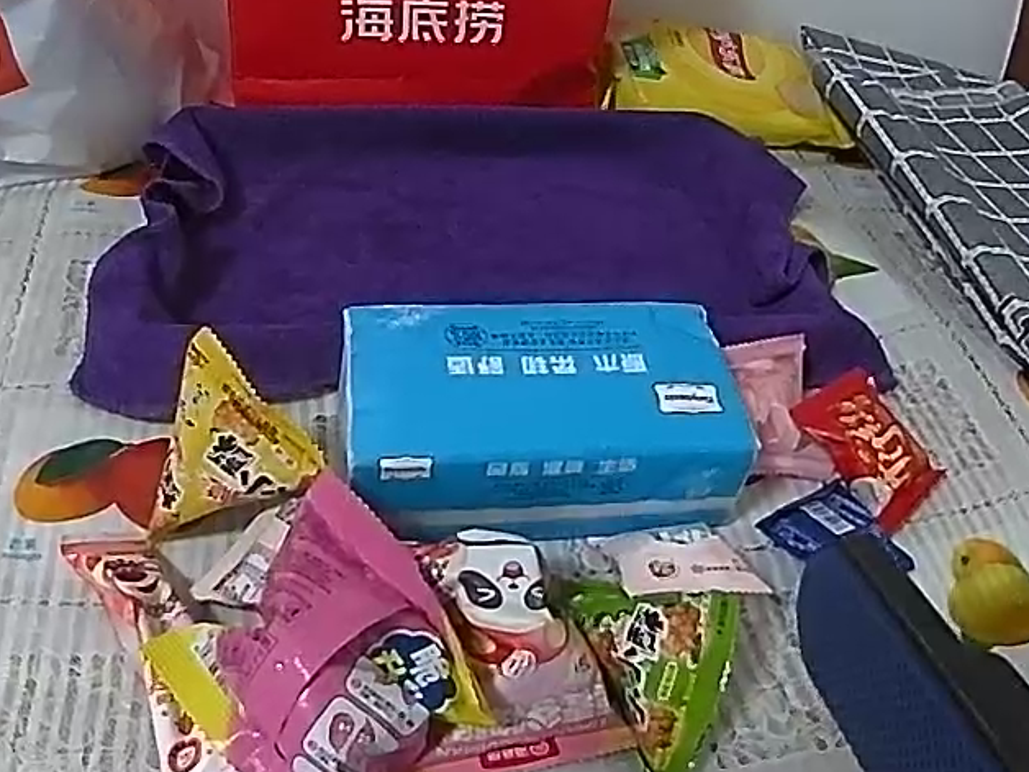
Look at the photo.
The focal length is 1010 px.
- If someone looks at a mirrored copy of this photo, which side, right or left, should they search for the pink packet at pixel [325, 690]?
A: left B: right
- B: right
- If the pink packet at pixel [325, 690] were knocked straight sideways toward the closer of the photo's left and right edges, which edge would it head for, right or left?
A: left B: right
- A: left
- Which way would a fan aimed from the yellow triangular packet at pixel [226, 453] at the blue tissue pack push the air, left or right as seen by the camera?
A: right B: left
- A: right
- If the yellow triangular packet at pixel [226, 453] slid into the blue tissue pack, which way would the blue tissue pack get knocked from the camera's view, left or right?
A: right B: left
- A: right
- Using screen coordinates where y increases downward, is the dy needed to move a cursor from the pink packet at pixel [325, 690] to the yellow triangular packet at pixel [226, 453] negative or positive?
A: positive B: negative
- B: negative
